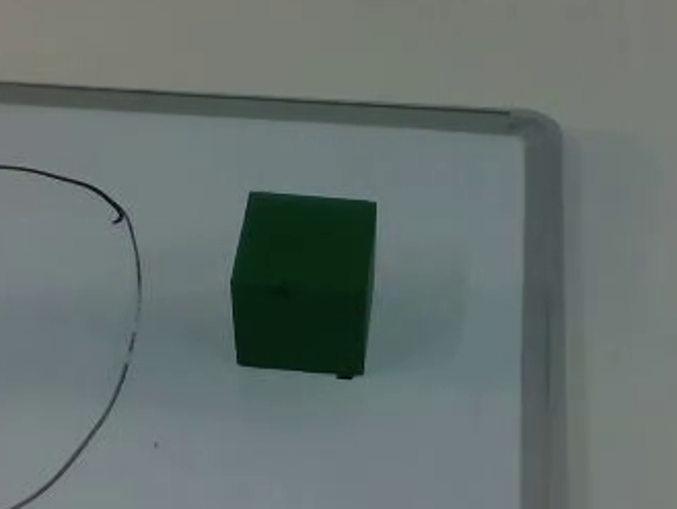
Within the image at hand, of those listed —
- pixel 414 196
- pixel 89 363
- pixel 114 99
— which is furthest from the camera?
pixel 114 99

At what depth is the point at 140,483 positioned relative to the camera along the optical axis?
0.448 metres

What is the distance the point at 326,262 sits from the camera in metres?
0.456

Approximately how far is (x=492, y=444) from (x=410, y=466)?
32 mm

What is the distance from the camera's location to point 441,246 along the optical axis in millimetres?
536

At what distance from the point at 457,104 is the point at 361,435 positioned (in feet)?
0.685

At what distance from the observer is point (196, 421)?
1.535 ft

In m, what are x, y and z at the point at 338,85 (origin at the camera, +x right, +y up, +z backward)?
(0.000, 0.082, -0.621)

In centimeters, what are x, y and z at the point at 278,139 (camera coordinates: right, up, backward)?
(-2.8, 5.3, -58.8)

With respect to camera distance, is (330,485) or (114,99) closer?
(330,485)

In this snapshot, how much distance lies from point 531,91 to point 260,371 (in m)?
0.219

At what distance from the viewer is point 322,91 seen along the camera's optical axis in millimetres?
619

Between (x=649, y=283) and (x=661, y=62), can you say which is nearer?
(x=649, y=283)

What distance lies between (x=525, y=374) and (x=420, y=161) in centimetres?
13.3

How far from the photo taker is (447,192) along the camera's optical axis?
561 mm

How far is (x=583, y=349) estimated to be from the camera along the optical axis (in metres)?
0.497

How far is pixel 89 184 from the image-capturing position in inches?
22.28

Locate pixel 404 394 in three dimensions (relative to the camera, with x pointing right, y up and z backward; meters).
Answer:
(0.025, -0.054, -0.477)

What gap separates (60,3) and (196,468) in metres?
0.319

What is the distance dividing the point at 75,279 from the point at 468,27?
25.5cm

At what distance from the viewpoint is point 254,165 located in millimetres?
575

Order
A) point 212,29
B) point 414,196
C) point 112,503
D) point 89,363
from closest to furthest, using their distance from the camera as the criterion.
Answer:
point 112,503, point 89,363, point 414,196, point 212,29
